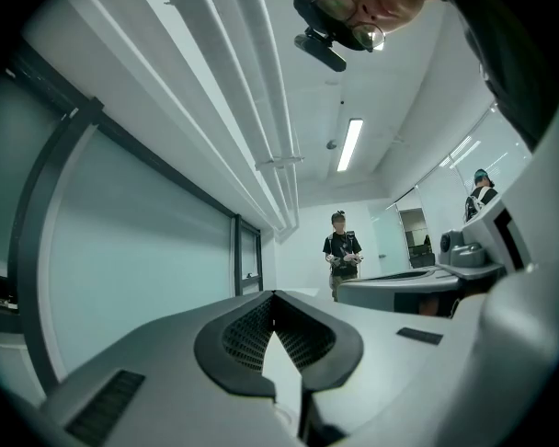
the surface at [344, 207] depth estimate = 346.0 cm
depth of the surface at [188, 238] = 95.2 cm
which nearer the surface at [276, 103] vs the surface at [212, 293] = the surface at [276, 103]
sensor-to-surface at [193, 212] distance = 103.6 cm
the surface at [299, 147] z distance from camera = 263.4 cm
